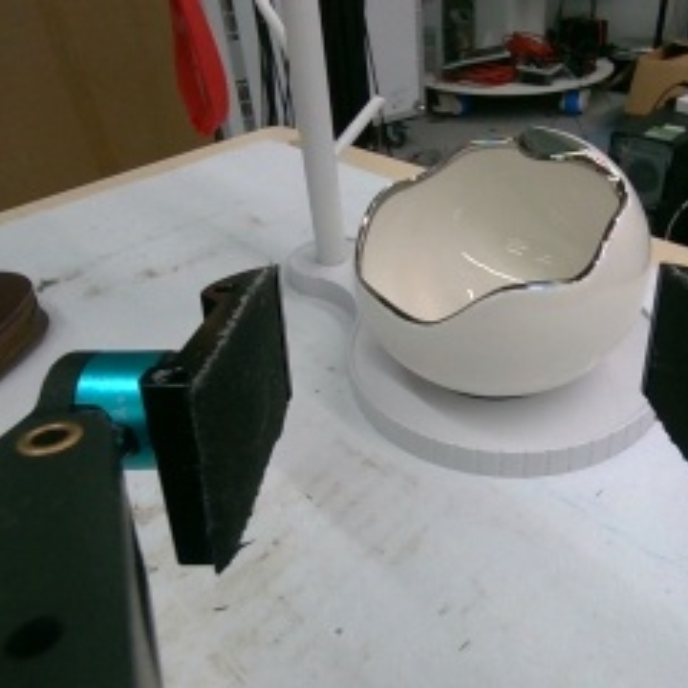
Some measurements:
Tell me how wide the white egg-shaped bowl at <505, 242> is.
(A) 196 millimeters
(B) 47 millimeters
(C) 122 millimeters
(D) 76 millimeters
C
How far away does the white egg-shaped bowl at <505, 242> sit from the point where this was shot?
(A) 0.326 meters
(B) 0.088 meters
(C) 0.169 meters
A
